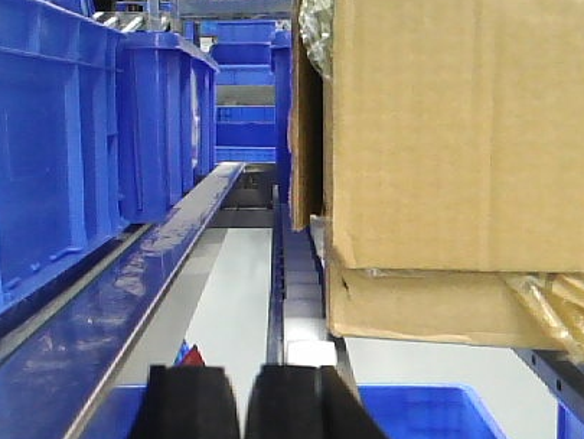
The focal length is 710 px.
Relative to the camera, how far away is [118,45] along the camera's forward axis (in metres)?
0.584

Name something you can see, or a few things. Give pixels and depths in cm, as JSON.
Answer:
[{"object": "cardboard box", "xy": [515, 90], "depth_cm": 30.8}]

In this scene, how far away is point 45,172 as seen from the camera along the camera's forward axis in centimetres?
43.0

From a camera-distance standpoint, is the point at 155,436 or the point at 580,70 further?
the point at 580,70

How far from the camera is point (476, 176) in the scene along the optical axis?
12.38 inches

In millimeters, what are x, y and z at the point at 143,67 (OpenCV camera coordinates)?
(-130, -134, 614)

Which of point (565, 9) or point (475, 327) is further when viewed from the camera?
point (475, 327)

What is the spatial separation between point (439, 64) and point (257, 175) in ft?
2.542

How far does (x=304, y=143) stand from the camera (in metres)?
0.370

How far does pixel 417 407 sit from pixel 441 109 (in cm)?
91.4

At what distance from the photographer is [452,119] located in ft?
1.016

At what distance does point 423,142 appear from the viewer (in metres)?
0.312

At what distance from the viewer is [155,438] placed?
0.090 metres

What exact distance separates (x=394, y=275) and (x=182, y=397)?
0.775ft

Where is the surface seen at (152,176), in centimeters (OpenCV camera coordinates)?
(-12.9, -3.9, 64.8)

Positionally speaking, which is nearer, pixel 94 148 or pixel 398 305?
pixel 398 305

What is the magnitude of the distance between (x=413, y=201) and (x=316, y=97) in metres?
0.084

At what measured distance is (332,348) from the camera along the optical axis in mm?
342
